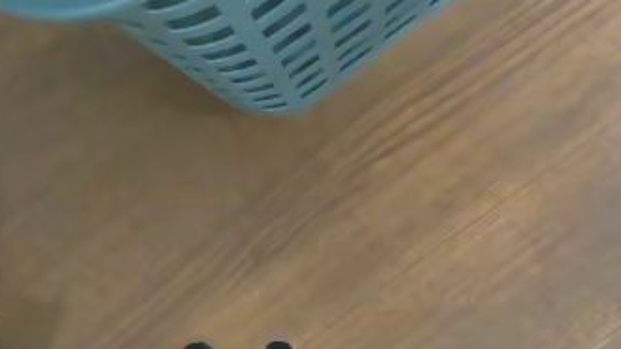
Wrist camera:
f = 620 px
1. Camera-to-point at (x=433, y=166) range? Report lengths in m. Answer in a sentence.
The picture puts the point at (x=433, y=166) at a depth of 0.435 m.
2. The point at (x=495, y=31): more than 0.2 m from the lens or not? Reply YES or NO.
YES
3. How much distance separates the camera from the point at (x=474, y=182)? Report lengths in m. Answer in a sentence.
In this image, the depth of the point at (x=474, y=182) is roughly 0.428 m.
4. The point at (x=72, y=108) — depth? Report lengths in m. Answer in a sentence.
Along the camera's viewing axis, the point at (x=72, y=108) is 0.498 m out.
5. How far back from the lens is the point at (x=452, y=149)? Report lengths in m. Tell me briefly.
The depth at the point at (x=452, y=149) is 0.436 m.
